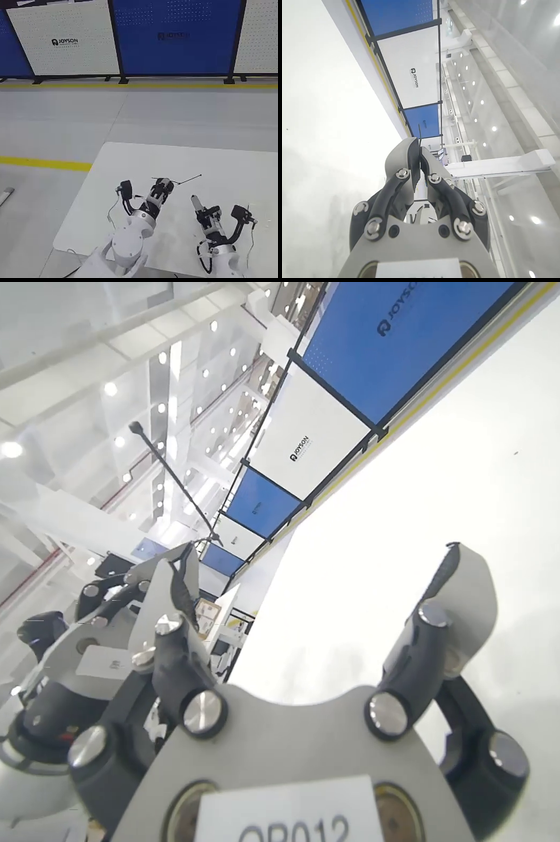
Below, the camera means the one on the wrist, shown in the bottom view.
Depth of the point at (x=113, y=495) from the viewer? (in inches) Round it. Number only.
232
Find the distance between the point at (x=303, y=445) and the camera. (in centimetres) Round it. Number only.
249
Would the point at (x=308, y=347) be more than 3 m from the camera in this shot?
No
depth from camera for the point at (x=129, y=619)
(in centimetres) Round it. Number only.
19
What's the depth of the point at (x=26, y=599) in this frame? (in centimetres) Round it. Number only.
497
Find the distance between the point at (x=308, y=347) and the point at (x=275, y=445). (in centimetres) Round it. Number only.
95
